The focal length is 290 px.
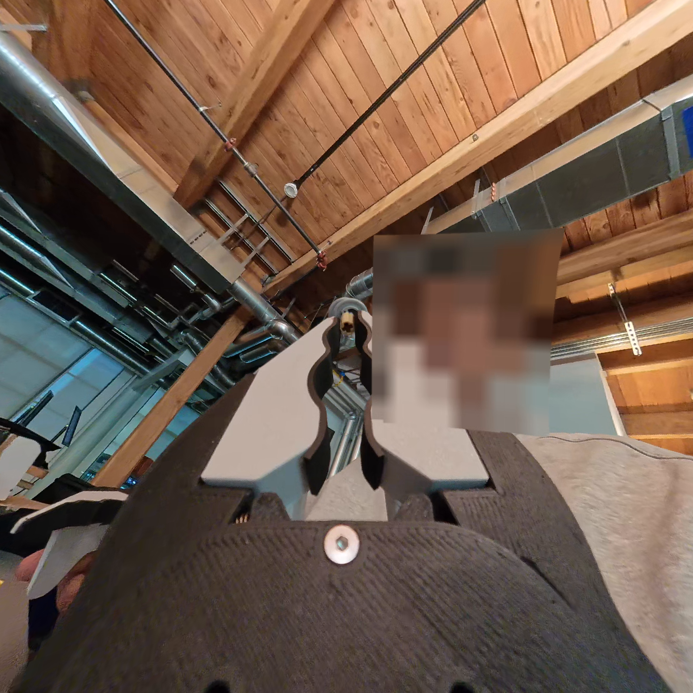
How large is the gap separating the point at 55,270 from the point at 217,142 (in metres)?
3.665

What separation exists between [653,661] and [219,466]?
9.50 inches

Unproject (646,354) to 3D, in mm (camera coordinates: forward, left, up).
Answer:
(2525, -2604, -71)

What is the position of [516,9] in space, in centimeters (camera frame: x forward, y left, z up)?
(159.7, -93.3, 185.1)

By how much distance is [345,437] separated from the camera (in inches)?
140.30

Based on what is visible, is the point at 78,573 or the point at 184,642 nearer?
the point at 184,642

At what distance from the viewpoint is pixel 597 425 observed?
7.250ft

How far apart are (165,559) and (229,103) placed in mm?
2806

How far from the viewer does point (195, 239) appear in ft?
8.690

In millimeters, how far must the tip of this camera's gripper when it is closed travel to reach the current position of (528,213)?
1878

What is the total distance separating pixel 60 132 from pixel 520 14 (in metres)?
3.121

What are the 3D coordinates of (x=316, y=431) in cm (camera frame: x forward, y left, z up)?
(7.5, 0.8, -2.2)

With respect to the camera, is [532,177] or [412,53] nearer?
[532,177]

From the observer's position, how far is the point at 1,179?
3536 millimetres

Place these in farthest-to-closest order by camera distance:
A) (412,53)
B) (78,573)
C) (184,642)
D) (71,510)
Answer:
(412,53) > (78,573) > (71,510) > (184,642)

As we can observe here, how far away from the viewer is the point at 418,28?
1776 millimetres

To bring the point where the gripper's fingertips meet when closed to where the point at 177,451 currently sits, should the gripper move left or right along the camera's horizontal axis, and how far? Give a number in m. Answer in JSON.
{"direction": "left", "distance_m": 0.041}

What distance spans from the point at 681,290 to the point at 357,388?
9.401ft

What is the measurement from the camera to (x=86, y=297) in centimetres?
438.4

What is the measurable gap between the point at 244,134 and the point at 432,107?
155.0cm

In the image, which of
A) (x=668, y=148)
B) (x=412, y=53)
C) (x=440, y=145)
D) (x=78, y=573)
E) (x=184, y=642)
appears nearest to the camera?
(x=184, y=642)

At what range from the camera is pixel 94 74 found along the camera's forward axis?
2.599 metres

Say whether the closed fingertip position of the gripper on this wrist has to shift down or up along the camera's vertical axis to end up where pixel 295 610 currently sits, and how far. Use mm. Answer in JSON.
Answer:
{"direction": "down", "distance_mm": 53}

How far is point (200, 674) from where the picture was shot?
0.038 meters

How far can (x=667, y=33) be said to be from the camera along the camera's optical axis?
1270 mm

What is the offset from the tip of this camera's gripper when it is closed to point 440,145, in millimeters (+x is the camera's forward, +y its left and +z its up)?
(2017, -699, 1482)

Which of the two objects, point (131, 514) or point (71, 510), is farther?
point (71, 510)
